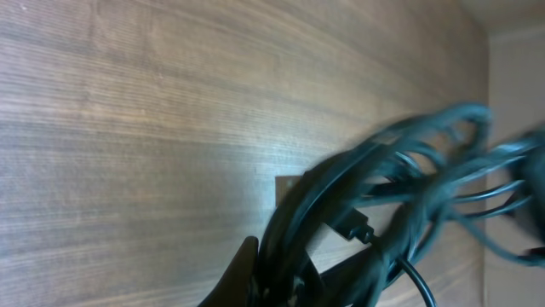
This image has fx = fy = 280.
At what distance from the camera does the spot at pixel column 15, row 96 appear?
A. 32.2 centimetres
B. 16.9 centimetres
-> B. 16.9 centimetres
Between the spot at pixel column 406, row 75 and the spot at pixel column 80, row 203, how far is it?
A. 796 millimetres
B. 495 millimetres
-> B. 495 millimetres
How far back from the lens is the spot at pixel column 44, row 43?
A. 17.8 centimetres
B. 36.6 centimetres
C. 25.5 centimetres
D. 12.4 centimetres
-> A. 17.8 centimetres
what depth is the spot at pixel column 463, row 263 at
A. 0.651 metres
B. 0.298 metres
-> A. 0.651 metres
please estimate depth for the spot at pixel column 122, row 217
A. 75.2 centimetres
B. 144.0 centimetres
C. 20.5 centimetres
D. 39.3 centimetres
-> C. 20.5 centimetres
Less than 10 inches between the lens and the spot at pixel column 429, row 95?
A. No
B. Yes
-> A. No
